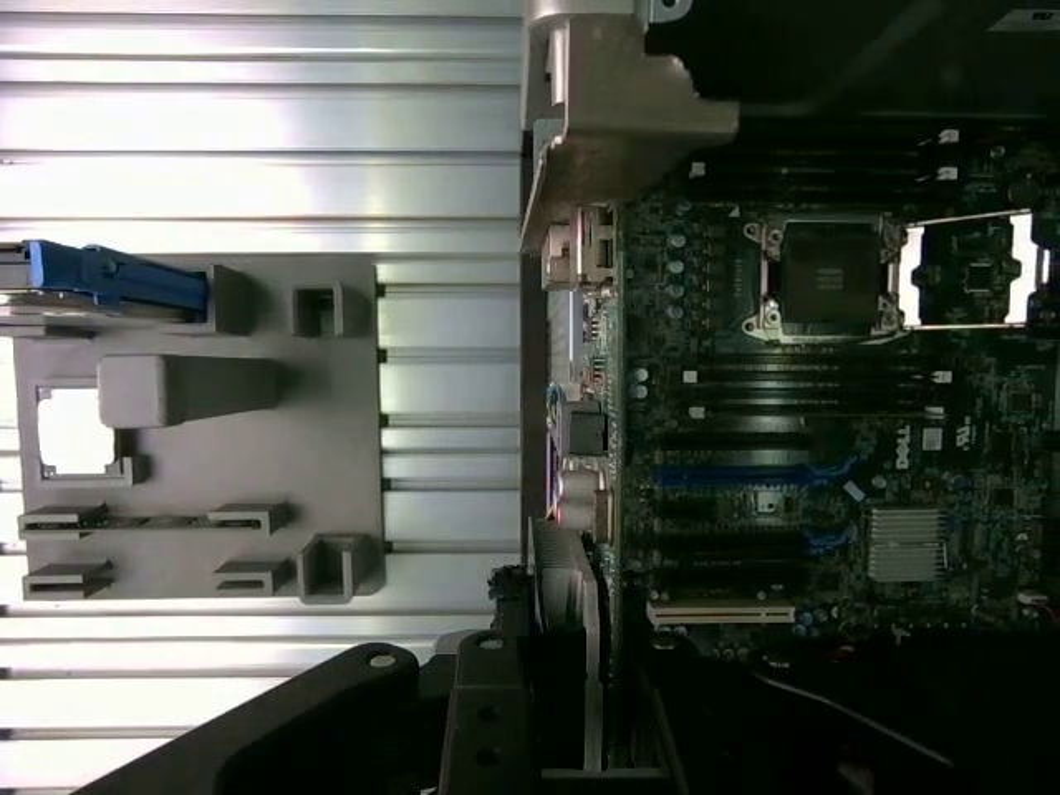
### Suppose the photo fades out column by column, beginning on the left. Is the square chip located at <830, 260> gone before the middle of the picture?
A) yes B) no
B

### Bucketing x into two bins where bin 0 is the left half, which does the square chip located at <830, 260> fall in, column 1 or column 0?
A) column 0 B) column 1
B

